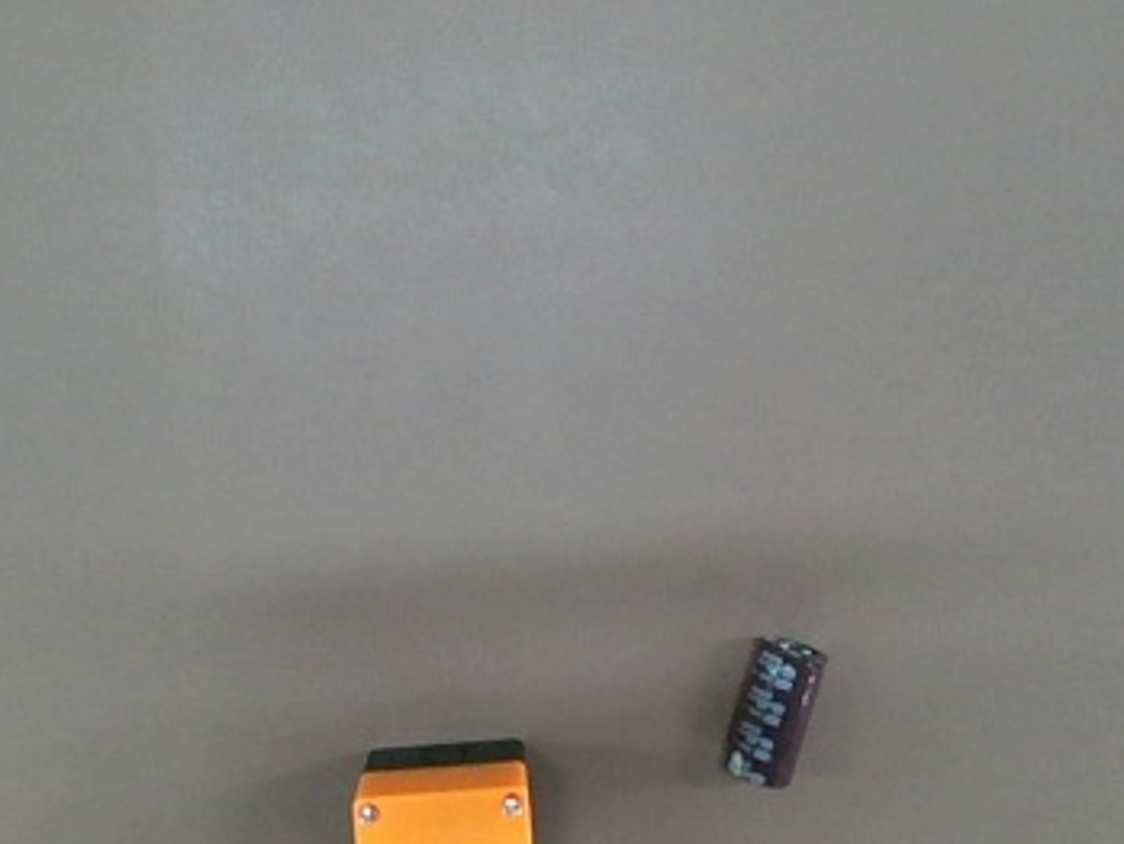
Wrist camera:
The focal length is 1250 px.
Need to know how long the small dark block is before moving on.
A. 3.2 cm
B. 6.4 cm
B
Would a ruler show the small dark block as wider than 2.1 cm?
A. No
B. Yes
B
